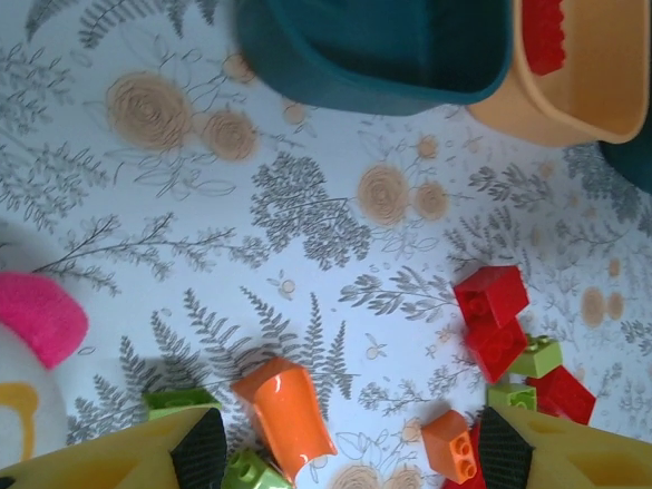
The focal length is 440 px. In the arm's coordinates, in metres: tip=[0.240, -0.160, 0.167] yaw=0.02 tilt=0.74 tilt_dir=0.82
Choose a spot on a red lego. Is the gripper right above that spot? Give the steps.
Red lego: pixel (544, 33)
Spot straight below the gripper: (191, 349)
Error right in the picture: about 0.270 m
Error up in the picture: about 0.234 m
Picture right, in the arm's axes = (cos(yaw), sin(yaw)) = (cos(0.02), sin(0.02)) = (1.000, 0.020)
Picture up, in the arm's axes = (-sin(yaw), cos(yaw)) = (-0.020, 1.000)
Move = error right * picture right + error up * picture up = 0.270 * (1.000, 0.020) + 0.234 * (-0.020, 1.000) = (0.265, 0.239) m
Goal = tip + move = (0.240, -0.160) + (0.265, 0.239) = (0.505, 0.079) m
Length of the move = sqrt(0.265^2 + 0.239^2) = 0.357 m
Lined up (within 0.02 m)? 0.357 >= 0.02, so no
